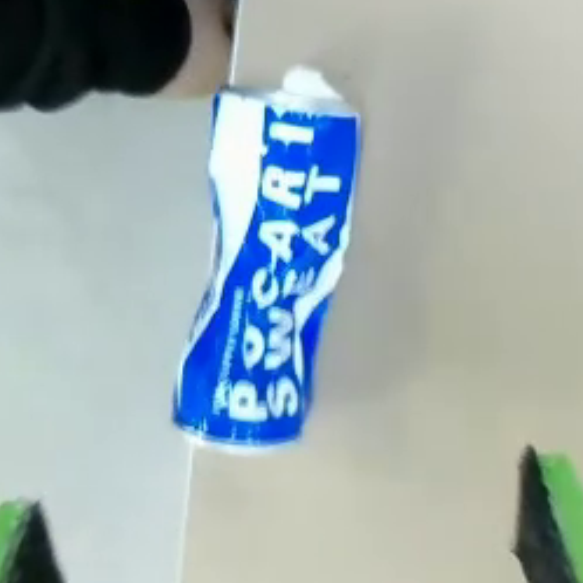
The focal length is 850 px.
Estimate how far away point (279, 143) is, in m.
0.275
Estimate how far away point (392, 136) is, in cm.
30.7
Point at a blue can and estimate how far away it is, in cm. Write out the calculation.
Location: (282, 162)
Edge pixels: (242, 451), (295, 70)
Size in the image = sqrt((295 - 242)**2 + (451 - 70)**2) = 385 px
Actual size ~ 13.3 cm
Depth = focal length * actual size / size in the image = 850 * 13.3 / 385 = 29.4 cm
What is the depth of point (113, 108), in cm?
136.7
